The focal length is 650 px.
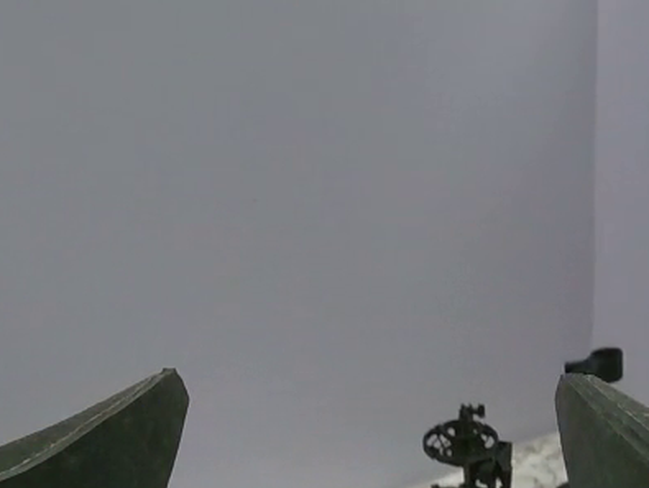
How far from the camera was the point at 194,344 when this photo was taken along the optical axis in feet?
2.79

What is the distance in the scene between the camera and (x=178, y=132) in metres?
0.81

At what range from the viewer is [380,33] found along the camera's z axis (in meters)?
0.91

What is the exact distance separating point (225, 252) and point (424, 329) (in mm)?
343

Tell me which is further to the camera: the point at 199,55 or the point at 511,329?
the point at 511,329

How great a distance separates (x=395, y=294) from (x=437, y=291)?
0.08 meters

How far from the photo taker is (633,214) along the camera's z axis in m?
1.06

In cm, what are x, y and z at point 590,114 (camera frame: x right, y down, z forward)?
(46.3, -22.6, 109.7)

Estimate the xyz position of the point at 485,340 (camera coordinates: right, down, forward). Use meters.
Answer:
(0.273, 0.164, 1.060)

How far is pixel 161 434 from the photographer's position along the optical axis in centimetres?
13.8

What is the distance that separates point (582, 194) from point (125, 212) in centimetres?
76.2

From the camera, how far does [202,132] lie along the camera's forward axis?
2.709ft

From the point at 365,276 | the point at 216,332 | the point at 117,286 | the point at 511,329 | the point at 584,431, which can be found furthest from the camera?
the point at 511,329

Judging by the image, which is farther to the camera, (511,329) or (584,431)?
(511,329)

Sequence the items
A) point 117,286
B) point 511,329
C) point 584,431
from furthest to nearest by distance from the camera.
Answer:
point 511,329 > point 117,286 > point 584,431

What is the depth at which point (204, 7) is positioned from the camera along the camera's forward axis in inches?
32.01

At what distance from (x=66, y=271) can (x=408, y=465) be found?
59.5cm

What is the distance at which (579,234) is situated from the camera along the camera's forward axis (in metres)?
1.12

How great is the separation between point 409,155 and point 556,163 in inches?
11.62

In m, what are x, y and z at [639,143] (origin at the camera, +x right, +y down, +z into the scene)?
(0.527, -0.169, 1.041)

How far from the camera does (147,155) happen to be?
2.629ft

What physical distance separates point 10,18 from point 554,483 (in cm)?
96.3

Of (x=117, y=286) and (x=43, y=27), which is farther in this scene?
(x=117, y=286)
